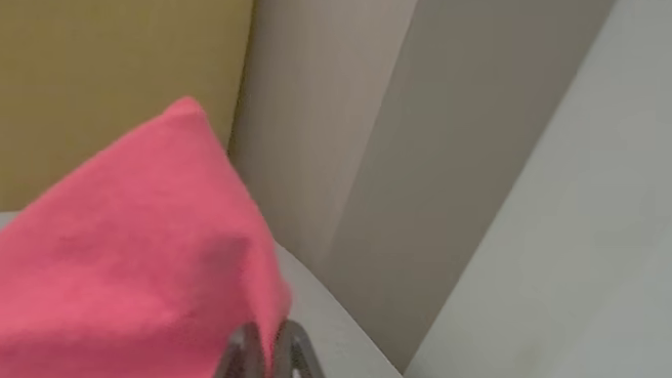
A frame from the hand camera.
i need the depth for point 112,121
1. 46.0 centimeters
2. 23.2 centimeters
1

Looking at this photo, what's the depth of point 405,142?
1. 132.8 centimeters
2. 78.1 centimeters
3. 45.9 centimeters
3

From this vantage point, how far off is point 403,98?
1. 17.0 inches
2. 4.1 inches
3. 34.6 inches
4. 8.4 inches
1

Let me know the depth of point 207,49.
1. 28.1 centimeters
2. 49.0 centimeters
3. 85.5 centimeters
2

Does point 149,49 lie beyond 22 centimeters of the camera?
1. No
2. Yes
2

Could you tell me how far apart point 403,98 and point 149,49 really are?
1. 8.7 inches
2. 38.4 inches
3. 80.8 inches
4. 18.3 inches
1

